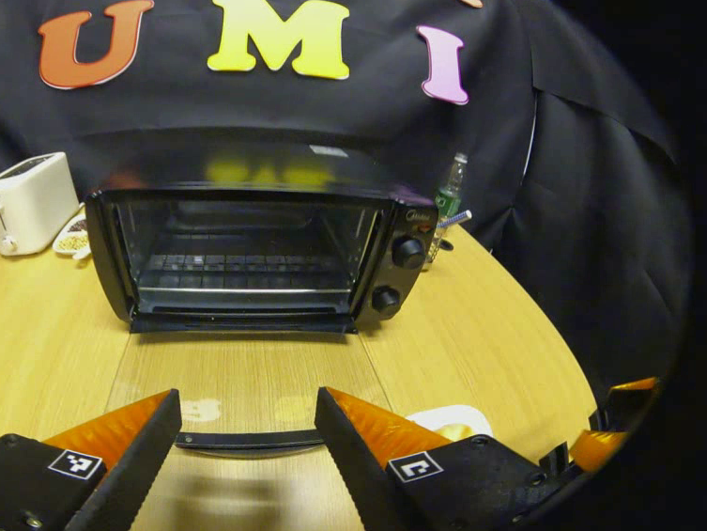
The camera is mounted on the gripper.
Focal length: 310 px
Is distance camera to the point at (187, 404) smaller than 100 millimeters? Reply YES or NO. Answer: NO.
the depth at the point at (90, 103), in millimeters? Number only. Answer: 374
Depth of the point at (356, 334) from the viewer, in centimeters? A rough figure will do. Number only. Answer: 36
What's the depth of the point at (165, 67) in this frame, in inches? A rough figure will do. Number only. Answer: 16
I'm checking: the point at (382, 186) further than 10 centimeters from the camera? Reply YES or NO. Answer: YES.
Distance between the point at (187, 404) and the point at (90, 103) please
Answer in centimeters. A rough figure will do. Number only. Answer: 72
